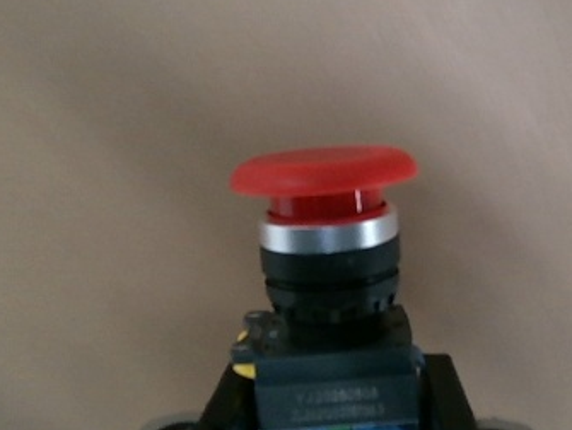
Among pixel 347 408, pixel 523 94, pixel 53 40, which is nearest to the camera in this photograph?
pixel 347 408

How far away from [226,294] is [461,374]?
9.2 centimetres

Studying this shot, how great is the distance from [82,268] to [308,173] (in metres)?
0.15

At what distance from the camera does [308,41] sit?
0.23 meters

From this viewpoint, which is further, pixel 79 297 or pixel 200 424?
pixel 79 297

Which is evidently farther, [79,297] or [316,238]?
[79,297]

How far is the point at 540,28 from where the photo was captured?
214 millimetres

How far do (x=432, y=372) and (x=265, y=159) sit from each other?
59 millimetres

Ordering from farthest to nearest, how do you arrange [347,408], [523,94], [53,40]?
[53,40], [523,94], [347,408]

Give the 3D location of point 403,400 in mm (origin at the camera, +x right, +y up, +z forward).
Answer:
(23, -36, 131)

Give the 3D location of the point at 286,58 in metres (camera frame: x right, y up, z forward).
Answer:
(0.000, 0.055, 0.231)

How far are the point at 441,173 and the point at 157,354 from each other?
0.409 ft

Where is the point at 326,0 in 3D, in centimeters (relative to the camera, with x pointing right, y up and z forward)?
(1.4, 7.4, 22.4)

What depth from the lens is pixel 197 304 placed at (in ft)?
0.84

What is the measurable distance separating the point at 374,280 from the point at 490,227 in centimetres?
11.1

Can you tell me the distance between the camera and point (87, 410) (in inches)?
10.65

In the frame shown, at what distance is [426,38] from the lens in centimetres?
22.1

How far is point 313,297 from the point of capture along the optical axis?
0.13 meters

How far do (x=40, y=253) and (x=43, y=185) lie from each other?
2.5 cm

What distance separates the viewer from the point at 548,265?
230 mm

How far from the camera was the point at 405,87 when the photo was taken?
226 millimetres

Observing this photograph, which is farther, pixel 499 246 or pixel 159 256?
pixel 159 256

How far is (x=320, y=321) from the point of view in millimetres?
134
